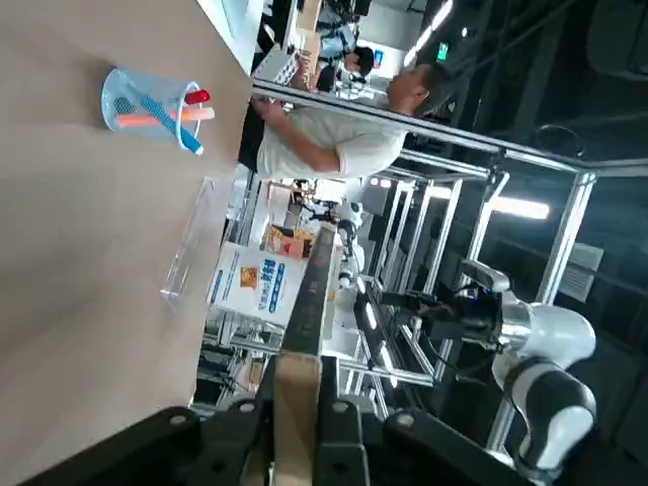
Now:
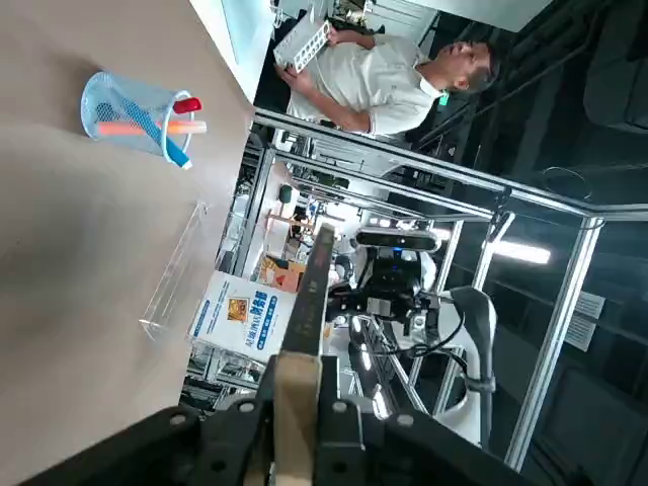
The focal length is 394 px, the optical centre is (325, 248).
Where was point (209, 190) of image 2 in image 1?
[215, 168]
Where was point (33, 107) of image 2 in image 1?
[64, 110]
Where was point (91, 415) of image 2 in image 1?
[127, 376]
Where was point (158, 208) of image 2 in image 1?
[170, 187]
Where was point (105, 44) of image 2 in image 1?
[117, 41]
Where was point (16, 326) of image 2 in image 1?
[65, 301]
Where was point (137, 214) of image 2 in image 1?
[152, 194]
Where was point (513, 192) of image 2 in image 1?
[508, 153]
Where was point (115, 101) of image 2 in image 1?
[131, 96]
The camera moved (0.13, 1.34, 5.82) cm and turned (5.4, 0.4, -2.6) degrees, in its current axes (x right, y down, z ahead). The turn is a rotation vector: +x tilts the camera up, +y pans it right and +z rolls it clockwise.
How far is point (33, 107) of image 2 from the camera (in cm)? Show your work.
Match in image 1: (64, 110)
Lens distortion: small
Without the rotation = (64, 110) rotated by (-5.4, -0.4, 2.6) degrees = (73, 139)
Disparity in x = 73 - 33 = 40 px
Pixels from centre = 73 - 325 = -252 px
Depth = (focal length * move right - pixels from centre * move ahead) / disparity = (394 * 0.13 - (-252) * 5.82) / 40 = (51.22 - (-1466.64)) / 40 = 1517.86 / 40 = 37.9 cm
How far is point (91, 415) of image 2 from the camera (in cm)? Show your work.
Match in image 1: (127, 376)
Lens distortion: small
Without the rotation = (127, 376) rotated by (-5.4, -0.4, 2.6) degrees = (110, 409)
Disparity in x = 110 - 91 = 19 px
Pixels from centre = 110 - 325 = -215 px
Depth = (focal length * move right - pixels from centre * move ahead) / disparity = (394 * 0.13 - (-215) * 5.82) / 19 = (51.22 - (-1251.3)) / 19 = 1302.52 / 19 = 68.6 cm
